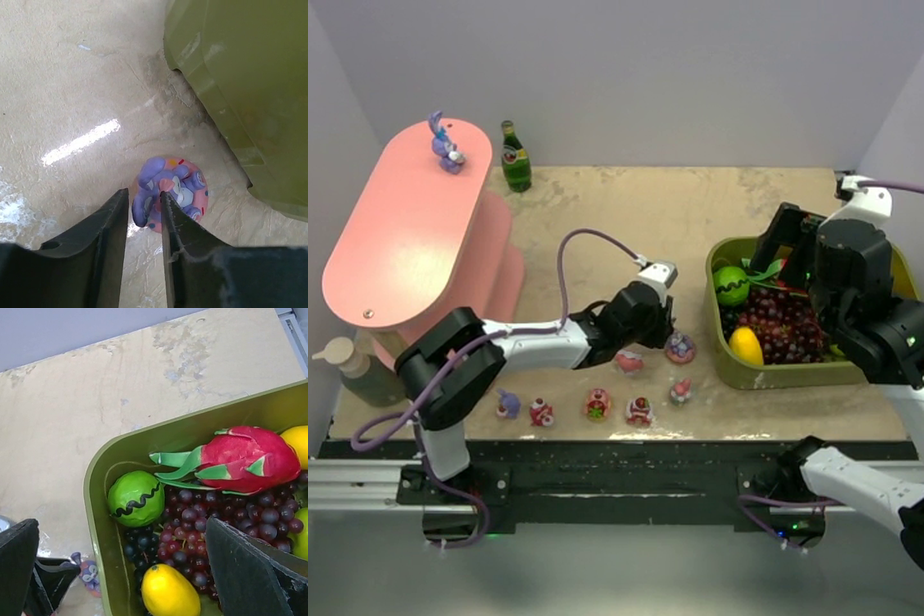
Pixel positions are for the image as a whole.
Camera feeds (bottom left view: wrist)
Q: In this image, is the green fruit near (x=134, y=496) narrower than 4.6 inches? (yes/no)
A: Yes.
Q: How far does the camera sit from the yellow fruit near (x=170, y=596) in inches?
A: 14.0
